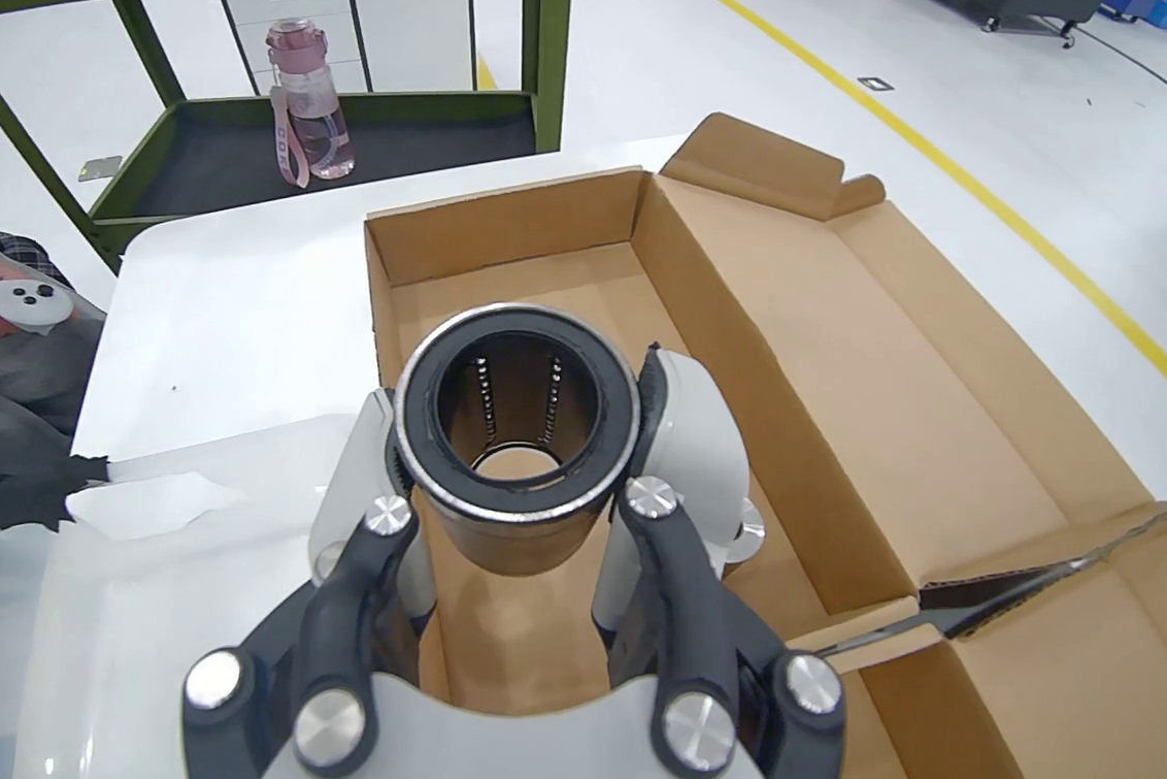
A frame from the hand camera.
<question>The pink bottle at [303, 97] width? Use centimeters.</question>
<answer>About 9.0 centimeters.</answer>
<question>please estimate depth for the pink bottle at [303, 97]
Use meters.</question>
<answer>About 0.689 meters.</answer>
